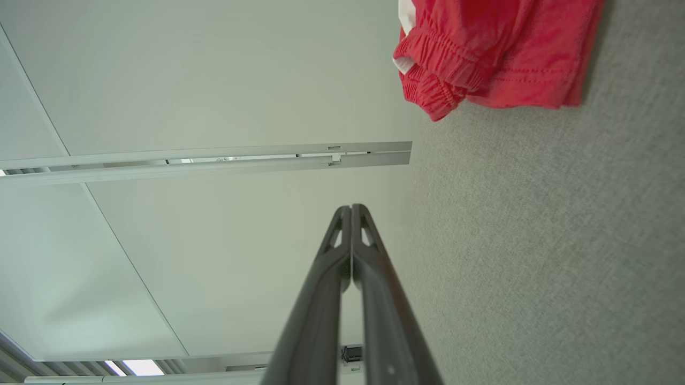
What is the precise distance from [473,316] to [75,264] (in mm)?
1346

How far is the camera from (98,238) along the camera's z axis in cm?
89.1

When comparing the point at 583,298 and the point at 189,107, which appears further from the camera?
the point at 189,107

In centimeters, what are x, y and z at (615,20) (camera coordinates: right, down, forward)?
(12.0, -7.6, 10.9)

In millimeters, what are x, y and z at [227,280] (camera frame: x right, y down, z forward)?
(-457, 355, 1048)

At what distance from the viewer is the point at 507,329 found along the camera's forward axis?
193 millimetres

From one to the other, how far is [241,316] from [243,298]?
0.439 ft

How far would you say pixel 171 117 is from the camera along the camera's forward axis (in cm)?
70.2

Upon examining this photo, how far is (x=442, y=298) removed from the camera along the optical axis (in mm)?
302

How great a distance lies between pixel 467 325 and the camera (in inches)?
9.80

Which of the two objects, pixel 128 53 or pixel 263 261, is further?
pixel 263 261

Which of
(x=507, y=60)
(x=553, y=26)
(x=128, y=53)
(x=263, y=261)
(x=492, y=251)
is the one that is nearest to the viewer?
(x=553, y=26)

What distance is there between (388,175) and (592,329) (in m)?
0.720

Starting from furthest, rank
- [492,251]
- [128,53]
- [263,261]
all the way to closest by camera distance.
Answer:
[263,261] > [128,53] > [492,251]

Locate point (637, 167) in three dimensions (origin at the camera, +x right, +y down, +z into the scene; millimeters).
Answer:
(124, -10, 106)

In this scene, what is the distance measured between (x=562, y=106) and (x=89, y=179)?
1.061 m

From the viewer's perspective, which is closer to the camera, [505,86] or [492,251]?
[505,86]

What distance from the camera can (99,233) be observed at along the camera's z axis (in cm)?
87.9

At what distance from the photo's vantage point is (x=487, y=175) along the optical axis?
209 millimetres

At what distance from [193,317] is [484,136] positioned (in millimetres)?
1383

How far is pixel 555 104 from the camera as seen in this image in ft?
0.410

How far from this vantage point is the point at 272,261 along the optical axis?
100.5cm

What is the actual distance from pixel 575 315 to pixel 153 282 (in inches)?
50.45
